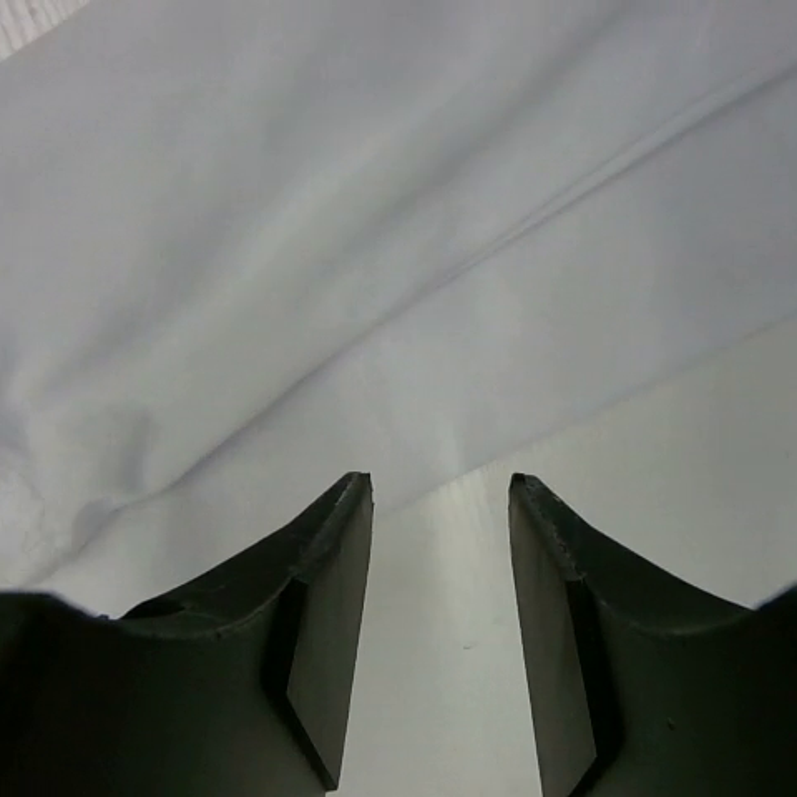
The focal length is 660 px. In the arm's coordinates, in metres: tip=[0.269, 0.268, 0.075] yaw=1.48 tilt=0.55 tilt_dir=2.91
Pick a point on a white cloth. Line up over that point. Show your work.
White cloth: pixel (246, 249)
Spot straight below the gripper: (421, 392)
Error right in the image ≈ -0.053 m
Error up in the image ≈ 0.048 m
Image right, in the arm's axes = (cos(yaw), sin(yaw)) = (cos(1.48), sin(1.48)) = (0.091, 0.996)
Image up, in the arm's axes = (-sin(yaw), cos(yaw)) = (-0.996, 0.091)
Move = error right × image right + error up × image up = -0.053 × (0.091, 0.996) + 0.048 × (-0.996, 0.091) = (-0.053, -0.048) m
New position = tip + move = (0.269, 0.268) + (-0.053, -0.048) = (0.216, 0.220) m
Length of the move = √((-0.053)² + (-0.048)²) = 0.072 m
Lined up before the move (within 0.02 m)? 0.072 ≥ 0.02, so no
